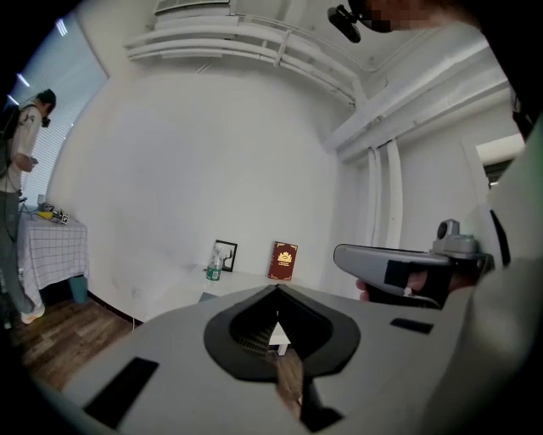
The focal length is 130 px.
**Question:** Straight-line distance, the point at (283, 118) to the point at (193, 219), in inches?
**Answer:** 45.5 inches

**Question:** Depth reading at the point at (283, 118), in inches?
**Answer:** 39.5 inches

**Question:** how far is the point at (247, 212) from the point at (251, 243) in real life
I need it in inches.
**Answer:** 8.5 inches

**Question:** Estimate how far the point at (384, 182) lies from the point at (220, 223) in the physical scene. I need it in inches.
**Answer:** 48.4 inches

**Question:** Please tell me the depth of the point at (252, 212) as seen from the camera. I need it in inches.
**Answer:** 35.0 inches

